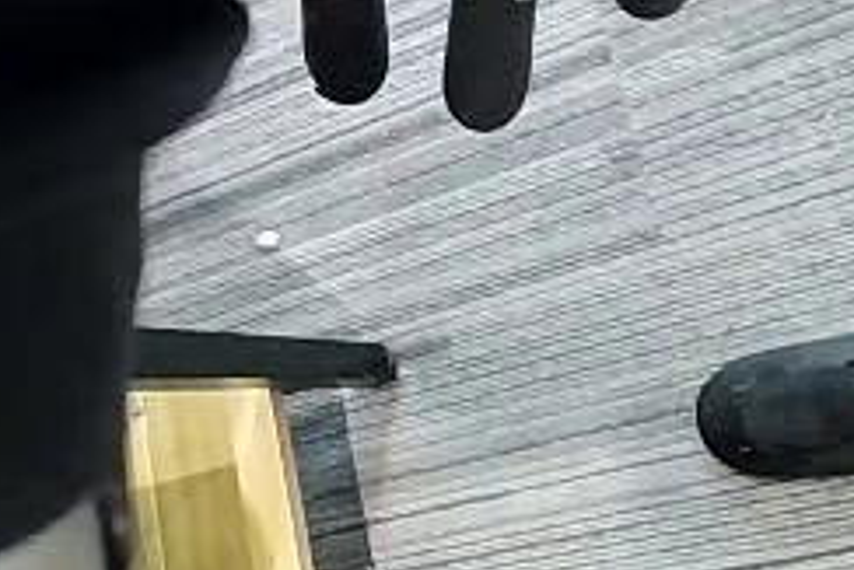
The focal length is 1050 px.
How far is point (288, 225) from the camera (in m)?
0.69
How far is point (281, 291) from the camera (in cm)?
68.4
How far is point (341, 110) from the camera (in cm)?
68.6
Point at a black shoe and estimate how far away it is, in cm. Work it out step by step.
Position in the image: (810, 407)
Endpoints: (808, 344), (808, 477)
Size in pixels = 477 - 344 = 133 px
Physical size ~ 6.4 cm
Depth = focal length * physical size / size in pixels = 1050 * 6.4 / 133 = 50.5 cm
